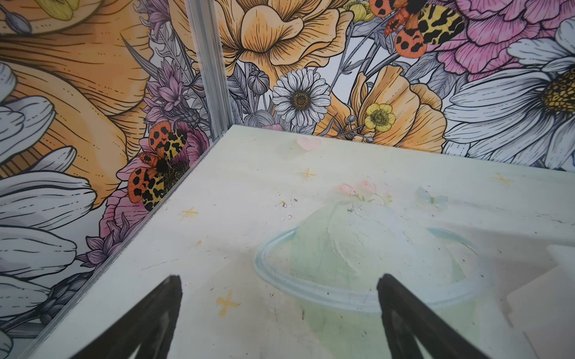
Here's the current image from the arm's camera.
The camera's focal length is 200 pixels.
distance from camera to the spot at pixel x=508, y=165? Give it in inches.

14.3 in

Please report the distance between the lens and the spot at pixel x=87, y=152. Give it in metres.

0.243 m

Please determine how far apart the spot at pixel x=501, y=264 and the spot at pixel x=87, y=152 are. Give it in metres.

0.504 m

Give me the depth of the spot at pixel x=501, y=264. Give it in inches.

9.2 in

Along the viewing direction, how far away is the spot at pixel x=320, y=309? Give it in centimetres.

20.2 cm

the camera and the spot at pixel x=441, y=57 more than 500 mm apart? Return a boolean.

False

